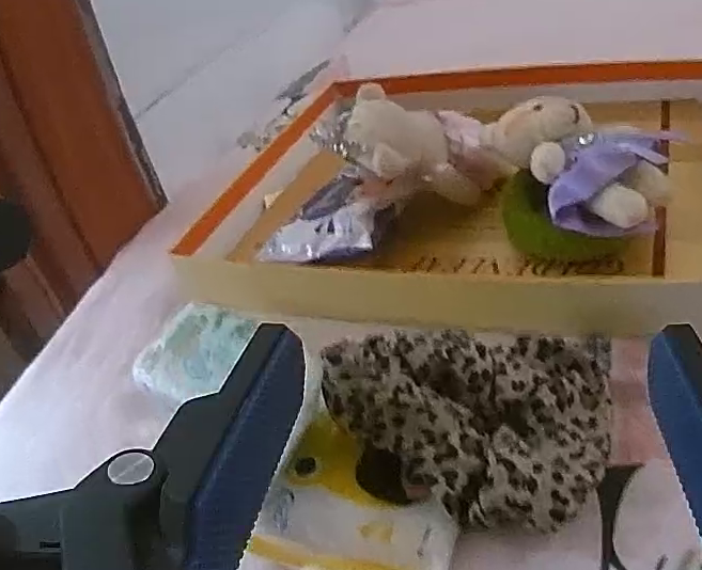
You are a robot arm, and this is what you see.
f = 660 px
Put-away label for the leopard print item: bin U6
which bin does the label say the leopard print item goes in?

The label says it goes in bin U6.

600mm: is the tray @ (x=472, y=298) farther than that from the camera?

No

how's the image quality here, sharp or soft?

The image is rather soft and a bit grainy, with fine detail smeared.

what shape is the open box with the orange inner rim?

It looks like a shallow rectangle with low sides.

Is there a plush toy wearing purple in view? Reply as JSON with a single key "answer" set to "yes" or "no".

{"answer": "yes"}

